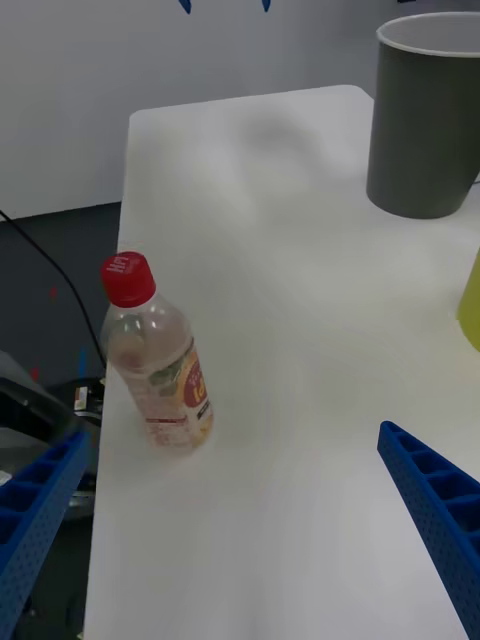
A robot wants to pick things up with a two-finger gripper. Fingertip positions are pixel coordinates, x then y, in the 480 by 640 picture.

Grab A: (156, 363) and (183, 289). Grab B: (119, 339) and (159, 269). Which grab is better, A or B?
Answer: B

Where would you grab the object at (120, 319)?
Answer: [[101, 297], [171, 296]]

